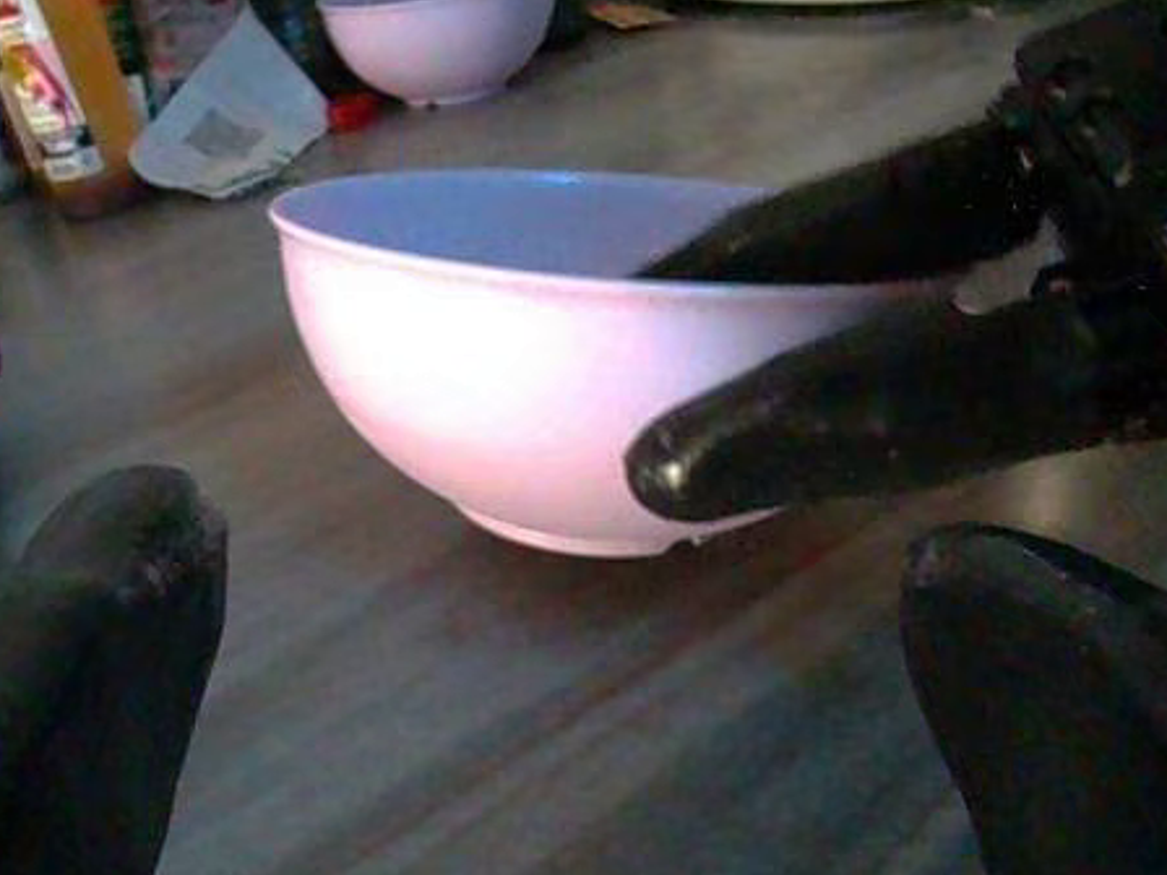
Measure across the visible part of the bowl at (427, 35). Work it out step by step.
True size ≈ 11.9 cm
Edge pixels: (337, 49), (549, 18)
Apparent size = sqrt((549 - 337)^2 + (49 - 18)^2) = 214 px
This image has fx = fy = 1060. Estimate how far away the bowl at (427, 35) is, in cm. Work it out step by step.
Depth = focal length * true size / apparent size = 1060 * 11.9 / 214 = 58.9 cm
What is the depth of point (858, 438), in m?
0.15
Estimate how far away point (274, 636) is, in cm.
22.6
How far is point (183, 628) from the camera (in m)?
0.09
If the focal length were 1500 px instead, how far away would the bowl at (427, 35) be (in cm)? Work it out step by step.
Depth = focal length * true size / apparent size = 1500 * 11.9 / 214 = 83.4 cm
